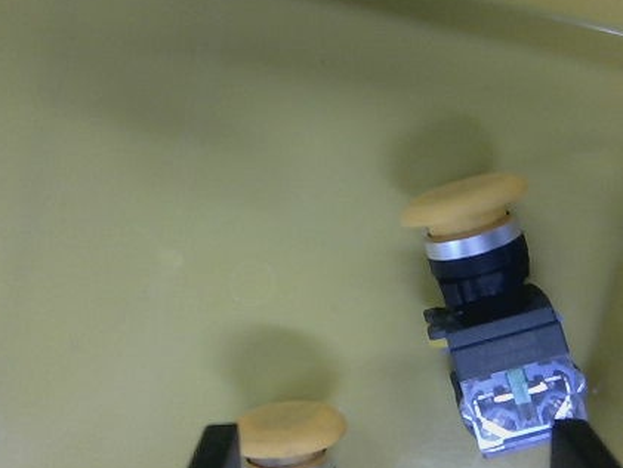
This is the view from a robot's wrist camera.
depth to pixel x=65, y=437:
25.3 centimetres
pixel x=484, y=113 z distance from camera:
21.9 centimetres
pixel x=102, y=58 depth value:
23.5 centimetres
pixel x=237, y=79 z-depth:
22.9 centimetres
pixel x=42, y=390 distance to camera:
25.2 centimetres
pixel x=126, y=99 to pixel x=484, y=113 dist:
12.0 centimetres
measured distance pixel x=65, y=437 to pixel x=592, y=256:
19.3 centimetres
